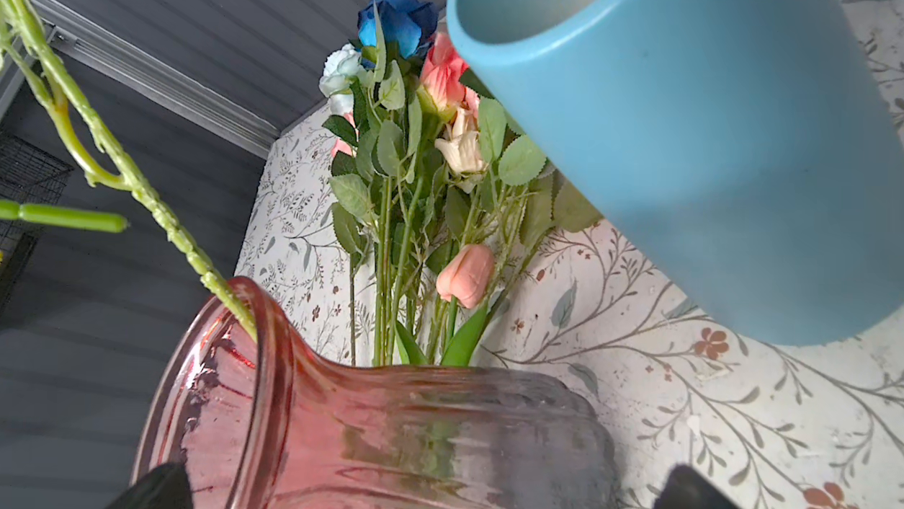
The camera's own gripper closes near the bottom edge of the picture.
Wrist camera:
In its own camera frame, must the tool tip rise or drop to point straight at the blue cylindrical pot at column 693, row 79?
up
What's the remaining forward stroke to the blue cylindrical pot? Answer in mm. Roughly is fine. Just the number.
46
Determine the left-right offset of the blue cylindrical pot from the fingertips. Answer in mm. Roughly is fine.
right by 57
